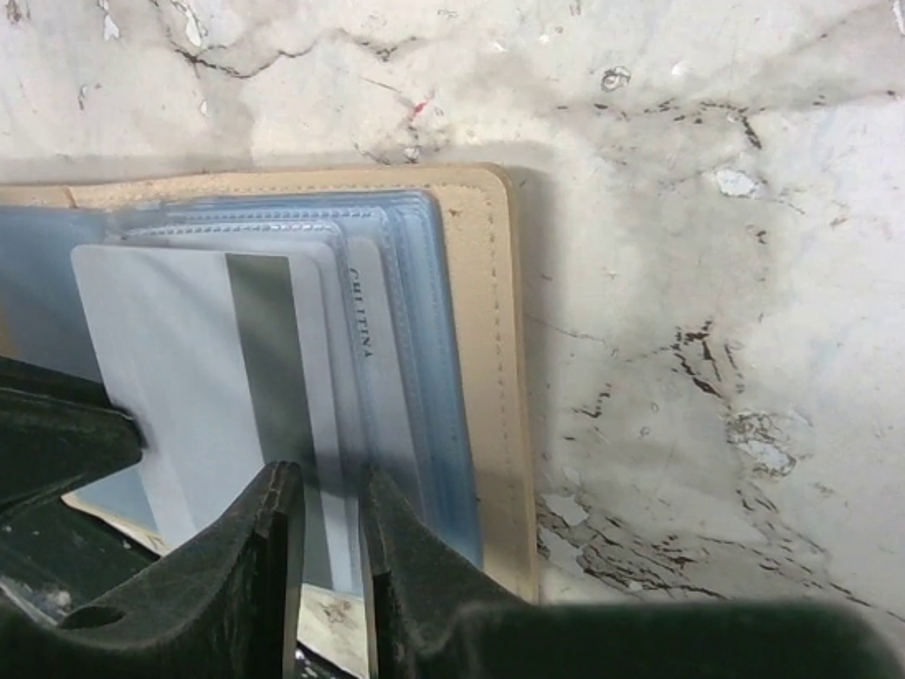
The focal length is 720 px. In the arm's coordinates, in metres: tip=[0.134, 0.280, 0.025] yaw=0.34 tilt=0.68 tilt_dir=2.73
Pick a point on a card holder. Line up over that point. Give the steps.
Card holder: pixel (494, 352)
Going straight down, the gripper lands at: (342, 469)
Error right in the picture ~ 0.030 m
Error up in the picture ~ 0.032 m
Picture right, in the arm's axes = (cos(yaw), sin(yaw)) = (cos(0.34), sin(0.34)) = (0.943, 0.333)
Picture up, in the arm's axes = (-sin(yaw), cos(yaw)) = (-0.333, 0.943)
Move = error right * picture right + error up * picture up = 0.030 * (0.943, 0.333) + 0.032 * (-0.333, 0.943) = (0.018, 0.040) m
New position = tip + move = (0.134, 0.280) + (0.018, 0.040) = (0.152, 0.320) m
Length of the move = sqrt(0.018**2 + 0.040**2) = 0.044 m
Already lined up (within 0.02 m)? 0.044 >= 0.02, so no
